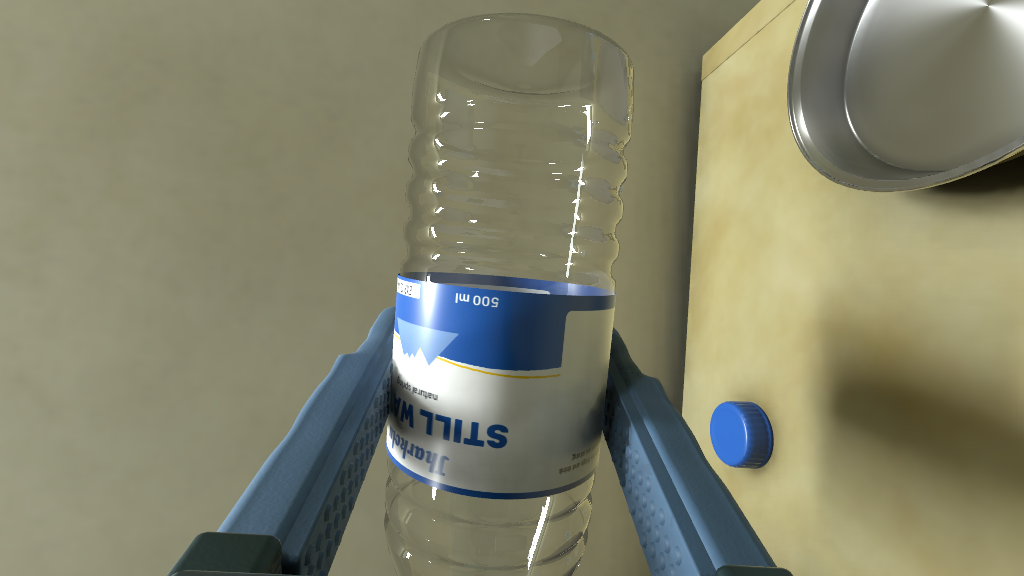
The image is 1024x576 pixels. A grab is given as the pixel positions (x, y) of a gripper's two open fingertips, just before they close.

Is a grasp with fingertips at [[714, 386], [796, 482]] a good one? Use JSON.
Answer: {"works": true}

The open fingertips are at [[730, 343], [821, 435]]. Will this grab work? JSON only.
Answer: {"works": false, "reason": "misses"}

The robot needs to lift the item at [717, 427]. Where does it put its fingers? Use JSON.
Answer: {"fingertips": [[741, 380], [751, 493]]}

